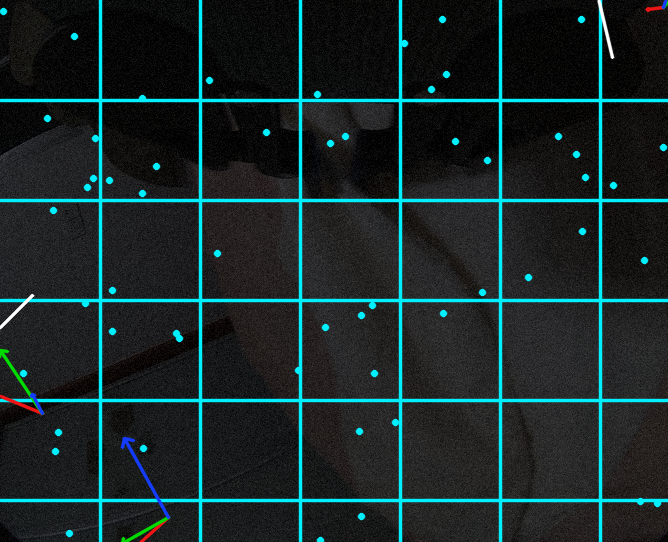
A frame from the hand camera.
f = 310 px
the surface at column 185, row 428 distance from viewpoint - 100.1 centimetres
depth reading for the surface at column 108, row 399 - 118.5 centimetres
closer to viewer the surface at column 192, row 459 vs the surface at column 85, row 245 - the surface at column 192, row 459
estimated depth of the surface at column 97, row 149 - 114.9 centimetres
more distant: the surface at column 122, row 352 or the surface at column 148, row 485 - the surface at column 122, row 352
